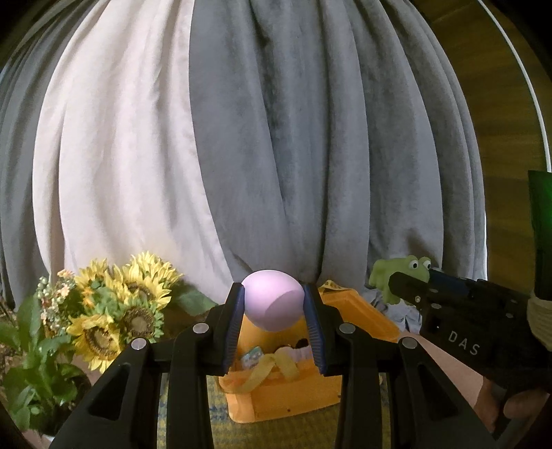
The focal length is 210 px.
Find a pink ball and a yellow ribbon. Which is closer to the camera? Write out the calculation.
Pink ball: pixel (273, 299), depth: about 11.1 cm
Yellow ribbon: pixel (266, 371), depth: about 22.3 cm
Depths: 11.1 < 22.3
Closer: pink ball
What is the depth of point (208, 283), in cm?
44.0
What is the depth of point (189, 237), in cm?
40.9
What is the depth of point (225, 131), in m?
0.353
